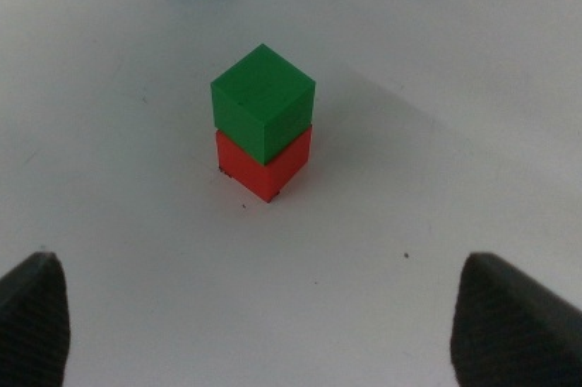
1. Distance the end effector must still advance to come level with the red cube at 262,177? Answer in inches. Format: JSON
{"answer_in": 12.2}
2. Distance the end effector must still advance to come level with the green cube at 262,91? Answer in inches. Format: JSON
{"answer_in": 11.2}
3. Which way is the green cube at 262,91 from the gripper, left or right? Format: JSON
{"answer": "right"}
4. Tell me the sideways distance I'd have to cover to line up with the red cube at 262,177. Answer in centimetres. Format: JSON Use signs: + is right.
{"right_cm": 1.7}
